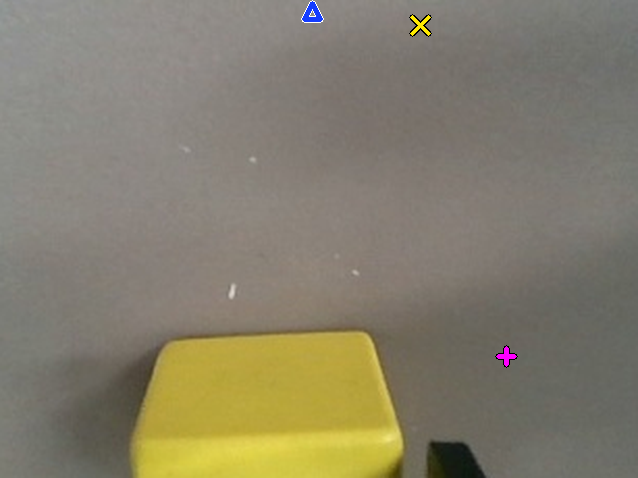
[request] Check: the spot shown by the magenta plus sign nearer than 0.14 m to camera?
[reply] Nope.
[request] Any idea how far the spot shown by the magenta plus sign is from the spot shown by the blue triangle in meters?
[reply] 0.093 m.
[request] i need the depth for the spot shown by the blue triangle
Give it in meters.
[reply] 0.174 m.
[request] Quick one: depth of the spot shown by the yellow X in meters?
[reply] 0.176 m.
